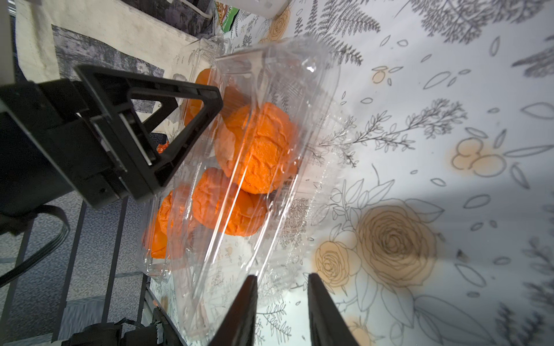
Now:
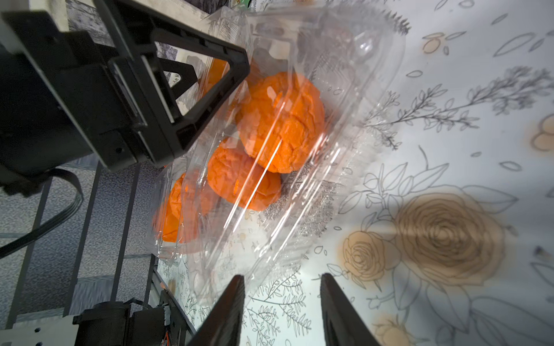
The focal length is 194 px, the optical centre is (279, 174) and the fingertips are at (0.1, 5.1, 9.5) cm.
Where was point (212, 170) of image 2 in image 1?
[196, 200]
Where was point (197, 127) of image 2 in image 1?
[174, 164]
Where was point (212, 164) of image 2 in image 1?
[196, 194]
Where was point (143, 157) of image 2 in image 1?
[126, 193]
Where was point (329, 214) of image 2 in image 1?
[303, 226]
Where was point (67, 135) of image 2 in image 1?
[53, 178]
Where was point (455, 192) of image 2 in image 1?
[399, 205]
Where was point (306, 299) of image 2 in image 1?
[286, 307]
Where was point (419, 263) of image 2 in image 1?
[375, 268]
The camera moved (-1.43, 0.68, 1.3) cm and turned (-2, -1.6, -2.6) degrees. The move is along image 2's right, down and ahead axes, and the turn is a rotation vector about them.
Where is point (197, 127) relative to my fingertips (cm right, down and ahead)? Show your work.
In image 1: (174, 164)
Lens distortion: small, but non-square pixels can throw off triangulation
Depth ≈ 11.2 cm
Right of the camera ≈ -4.7 cm
Down from the camera ≈ -2.5 cm
From the fingertips = (right, down, depth) - fingertips = (-4.7, -2.5, 11.2) - (0.1, 5.1, 9.5) = (-4.8, -7.6, 1.7) cm
Would the fingertips close on that exact spot? no
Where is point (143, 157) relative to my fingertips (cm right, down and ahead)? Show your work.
In image 1: (126, 193)
Lens distortion: small, but non-square pixels can throw off triangulation
Depth ≈ 10.5 cm
Right of the camera = (x - centre x) · depth / focal length = (143 - 279) · 10.5 / 194 = -7.4 cm
Down from the camera = (y - centre y) · depth / focal length = (157 - 174) · 10.5 / 194 = -0.9 cm
From the fingertips = (right, down, depth) - fingertips = (-7.4, -0.9, 10.5) - (0.1, 5.1, 9.5) = (-7.5, -6.0, 1.0) cm
Would the fingertips close on that exact spot? no
